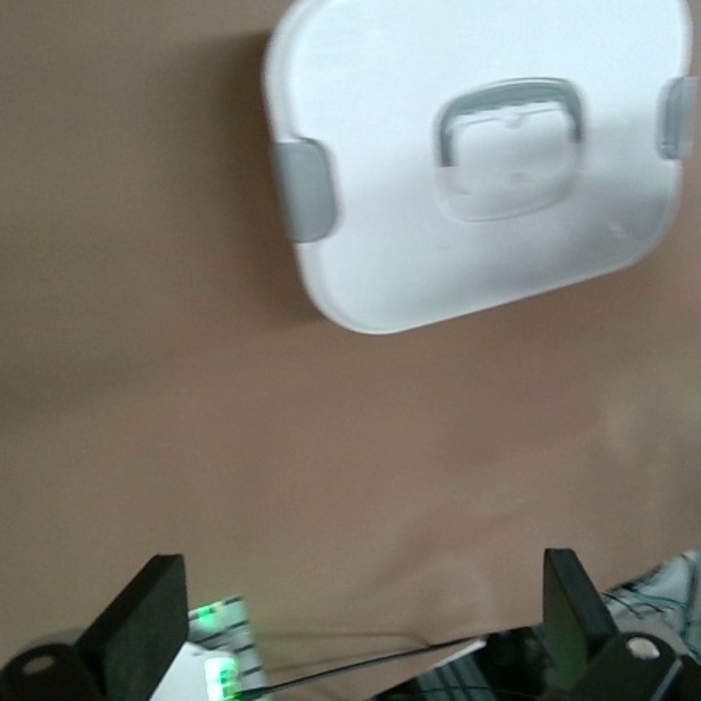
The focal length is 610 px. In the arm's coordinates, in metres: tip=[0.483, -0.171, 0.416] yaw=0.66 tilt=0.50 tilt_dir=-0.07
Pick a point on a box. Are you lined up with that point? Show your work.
Box: pixel (418, 250)
Where the gripper would land: (208, 227)
Offset right in the picture ≈ 0.135 m
Offset up in the picture ≈ 0.001 m
Picture right, in the arm's axes = (cos(yaw), sin(yaw)) = (cos(0.66), sin(0.66)) = (0.790, 0.613)
Picture up, in the arm's axes = (-sin(yaw), cos(yaw)) = (-0.613, 0.790)
Move = offset right × picture right + offset up × picture up = 0.135 × (0.790, 0.613) + 0.001 × (-0.613, 0.790) = (0.106, 0.084) m
Target = tip + move = (0.483, -0.171) + (0.106, 0.084) = (0.589, -0.087) m
Distance to move = √(0.106² + 0.084²) = 0.135 m
Lined up (within 0.02 m)? 0.135 ≥ 0.02, so no
